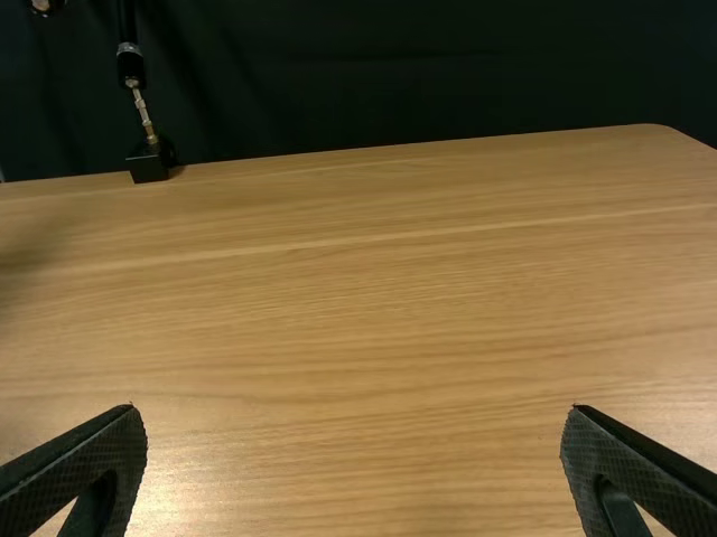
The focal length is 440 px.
**What distance separates the dark cloth @ x=392, y=66 from the camera? (Unit: cm)
If it isn't there, say 'skip'.**
63.4

